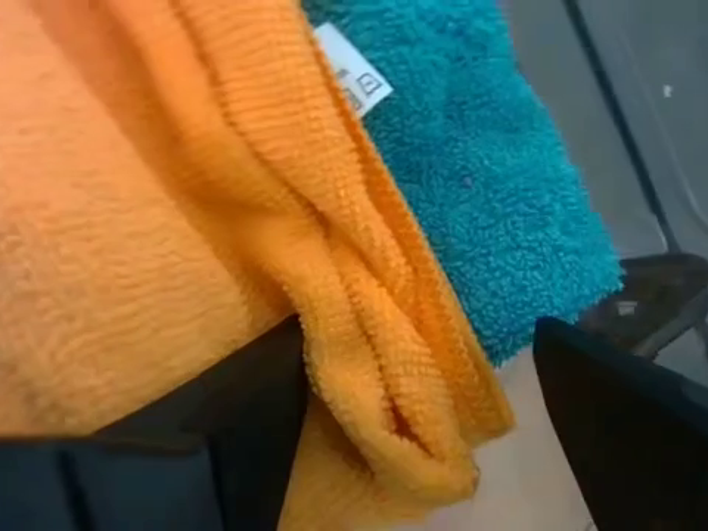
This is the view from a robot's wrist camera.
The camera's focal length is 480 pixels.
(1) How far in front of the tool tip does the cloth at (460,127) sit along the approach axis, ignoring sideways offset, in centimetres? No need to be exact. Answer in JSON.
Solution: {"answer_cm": 2}
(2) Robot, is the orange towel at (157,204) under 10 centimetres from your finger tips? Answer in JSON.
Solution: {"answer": true}
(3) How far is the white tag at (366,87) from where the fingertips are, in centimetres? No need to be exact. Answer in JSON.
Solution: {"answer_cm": 6}
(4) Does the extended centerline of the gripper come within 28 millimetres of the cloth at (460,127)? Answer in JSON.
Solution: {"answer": false}
